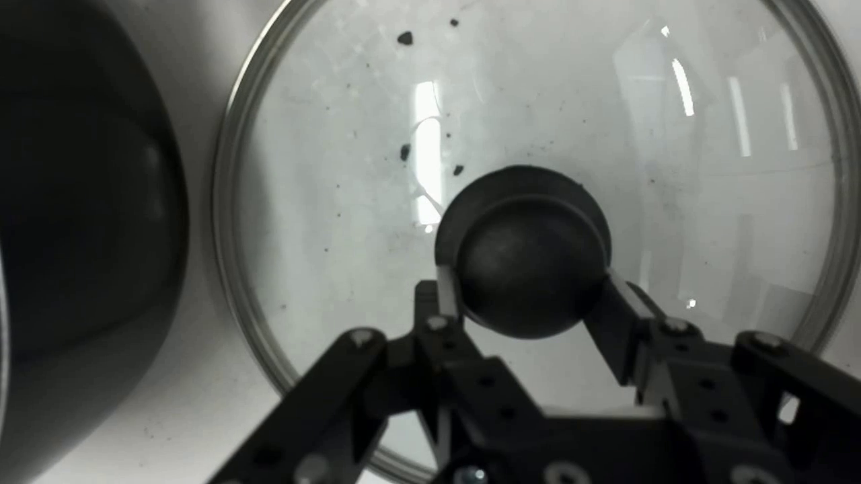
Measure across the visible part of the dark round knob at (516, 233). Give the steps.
Physical size ≈ 5.7 cm
Opposite edges: (483, 177), (571, 325)
Apparent size = sqrt((571 - 483)^2 + (325 - 177)^2) = 172 px
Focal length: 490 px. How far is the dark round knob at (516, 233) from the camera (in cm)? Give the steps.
Distance = focal length * physical size / apparent size = 490 * 5.7 / 172 = 16.2 cm
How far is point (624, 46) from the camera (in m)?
0.183
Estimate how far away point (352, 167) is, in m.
0.209
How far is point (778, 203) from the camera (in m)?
0.183
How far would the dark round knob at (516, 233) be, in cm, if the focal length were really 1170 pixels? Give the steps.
Distance = focal length * physical size / apparent size = 1170 * 5.7 / 172 = 38.8 cm
